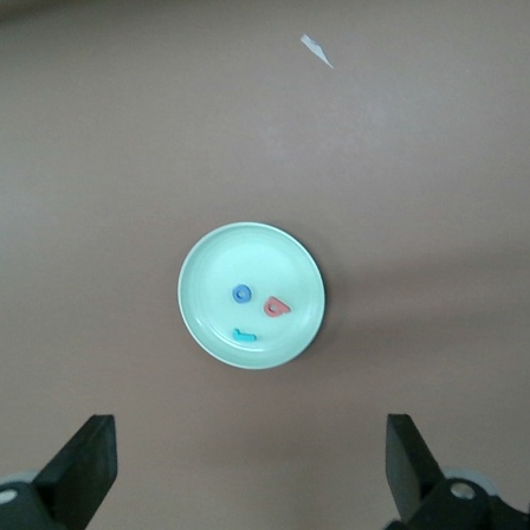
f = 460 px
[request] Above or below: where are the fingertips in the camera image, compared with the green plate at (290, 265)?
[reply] In the camera image, the fingertips are below the green plate at (290, 265).
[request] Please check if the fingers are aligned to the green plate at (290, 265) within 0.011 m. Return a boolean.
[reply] False
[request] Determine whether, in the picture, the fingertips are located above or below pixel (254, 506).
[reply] The fingertips appear above pixel (254, 506) in the picture.
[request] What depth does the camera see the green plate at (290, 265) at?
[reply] It's about 0.609 m away.
